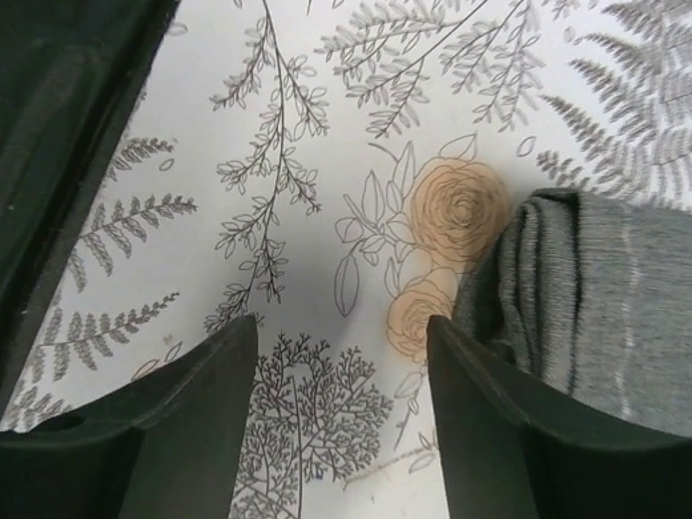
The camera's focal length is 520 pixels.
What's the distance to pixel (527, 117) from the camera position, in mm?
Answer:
192 millimetres
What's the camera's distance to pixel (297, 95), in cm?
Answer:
17.3 centimetres
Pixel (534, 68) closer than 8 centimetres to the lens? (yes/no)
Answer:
No
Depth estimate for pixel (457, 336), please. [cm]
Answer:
12.4 centimetres
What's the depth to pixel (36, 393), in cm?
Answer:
15.8 centimetres
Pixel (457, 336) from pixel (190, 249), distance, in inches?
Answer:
3.5 inches
